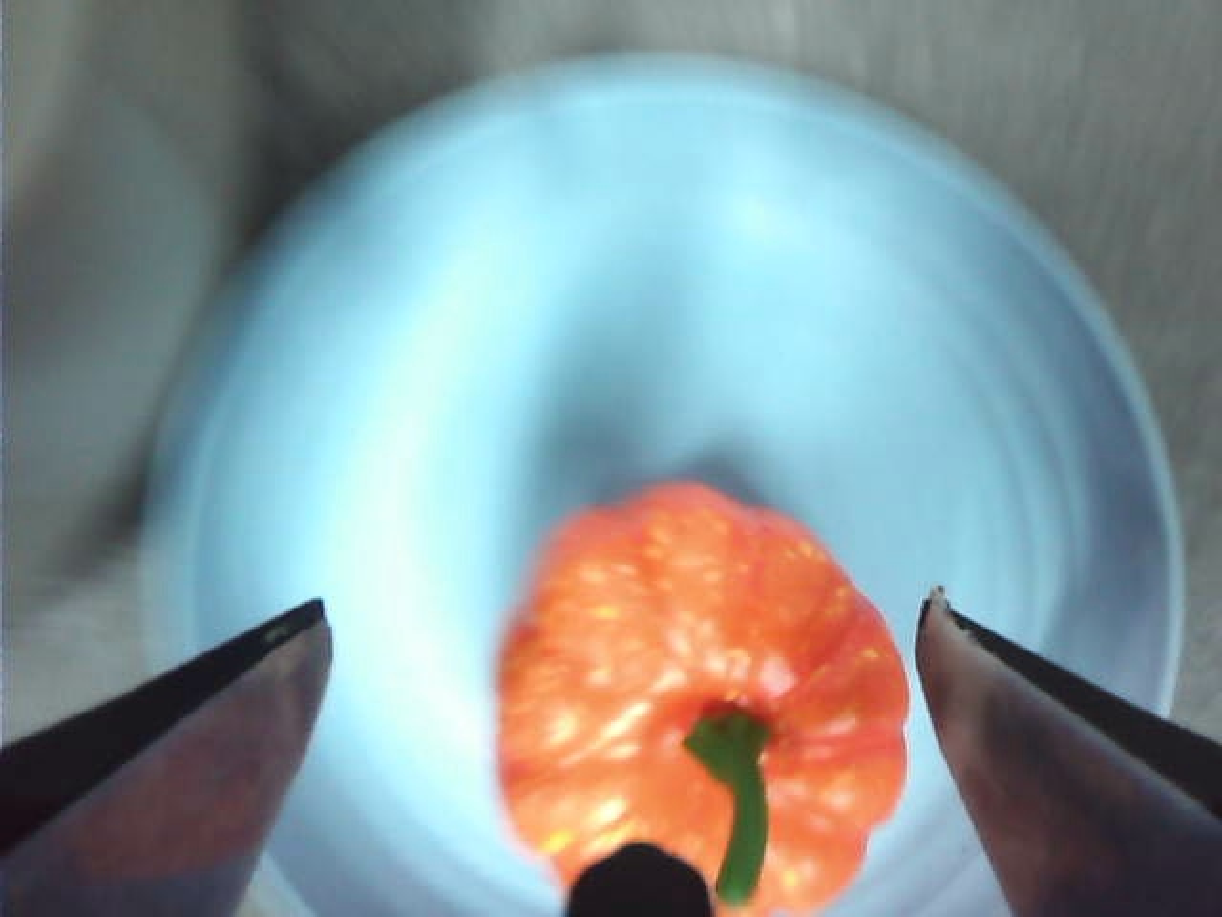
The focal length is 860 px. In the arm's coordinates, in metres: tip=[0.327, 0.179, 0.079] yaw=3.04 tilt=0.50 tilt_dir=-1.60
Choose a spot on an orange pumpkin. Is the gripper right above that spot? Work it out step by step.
Orange pumpkin: at (701, 679)
Where the gripper would land: (626, 619)
Error right in the image ≈ 0.012 m
Error up in the image ≈ -0.010 m
Image right, in the arm's axes = (cos(yaw), sin(yaw)) = (cos(3.04), sin(3.04)) = (-0.995, 0.101)
Image up, in the arm's axes = (-sin(yaw), cos(yaw)) = (-0.101, -0.995)
Move = error right × image right + error up × image up = 0.012 × (-0.995, 0.101) + (-0.010) × (-0.101, -0.995) = (-0.011, 0.011) m
Target = tip + move = (0.327, 0.179) + (-0.011, 0.011) = (0.316, 0.190) m
Distance to move = √((-0.011)² + 0.011²) = 0.016 m
Lined up (within 0.02 m)? 0.016 < 0.02, so yes
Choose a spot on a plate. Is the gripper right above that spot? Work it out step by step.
Plate: at (596, 277)
Where the gripper would land: (626, 619)
Error right in the image ≈ -0.009 m
Error up in the image ≈ 0.073 m
Image right, in the arm's axes = (cos(yaw), sin(yaw)) = (cos(3.04), sin(3.04)) = (-0.995, 0.101)
Image up, in the arm's axes = (-sin(yaw), cos(yaw)) = (-0.101, -0.995)
Move = error right × image right + error up × image up = -0.009 × (-0.995, 0.101) + 0.073 × (-0.101, -0.995) = (0.002, -0.074) m
Target = tip + move = (0.327, 0.179) + (0.002, -0.074) = (0.329, 0.105) m
Distance to move = √(0.002² + (-0.074)²) = 0.074 m
Lined up (within 0.02 m)? 0.074 ≥ 0.02, so no
